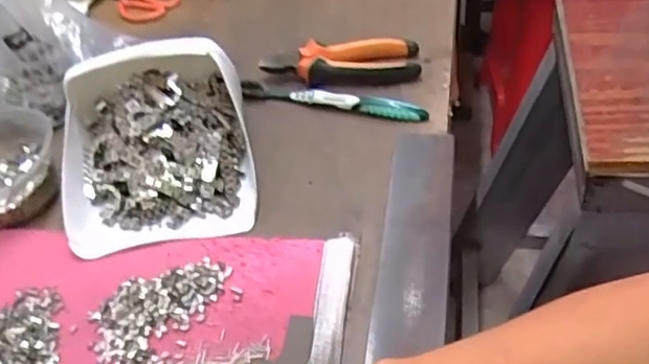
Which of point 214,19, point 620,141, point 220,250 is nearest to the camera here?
point 220,250

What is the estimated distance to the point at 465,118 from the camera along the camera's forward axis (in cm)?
156.6

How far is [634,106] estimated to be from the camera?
59.0cm

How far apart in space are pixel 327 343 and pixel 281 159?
0.612ft

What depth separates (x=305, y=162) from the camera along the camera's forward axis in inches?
21.65

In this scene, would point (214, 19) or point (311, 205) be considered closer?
point (311, 205)

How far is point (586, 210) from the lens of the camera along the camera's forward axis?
59.3 centimetres

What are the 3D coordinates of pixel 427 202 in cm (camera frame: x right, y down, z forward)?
(7.9, 1.6, 49.0)

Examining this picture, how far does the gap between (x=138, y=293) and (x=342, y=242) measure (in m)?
0.150

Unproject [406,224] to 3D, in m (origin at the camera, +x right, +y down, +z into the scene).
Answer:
(0.061, 0.032, 0.476)

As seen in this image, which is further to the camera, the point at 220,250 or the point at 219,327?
the point at 220,250

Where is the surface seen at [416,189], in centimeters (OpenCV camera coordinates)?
(7.2, 0.6, 49.9)

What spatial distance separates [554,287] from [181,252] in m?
0.395

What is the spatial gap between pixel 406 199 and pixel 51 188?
0.297 meters

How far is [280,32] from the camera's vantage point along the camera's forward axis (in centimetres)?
72.4

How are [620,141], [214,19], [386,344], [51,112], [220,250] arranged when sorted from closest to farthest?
[386,344] < [220,250] < [620,141] < [51,112] < [214,19]

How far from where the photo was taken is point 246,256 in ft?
1.532

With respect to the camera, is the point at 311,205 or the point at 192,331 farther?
the point at 311,205

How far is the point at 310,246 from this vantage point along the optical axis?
0.463 m

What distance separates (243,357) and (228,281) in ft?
0.201

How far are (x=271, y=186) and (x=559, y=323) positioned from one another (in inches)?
10.13

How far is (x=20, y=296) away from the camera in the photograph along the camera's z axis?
1.542 ft

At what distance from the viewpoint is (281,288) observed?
443 mm
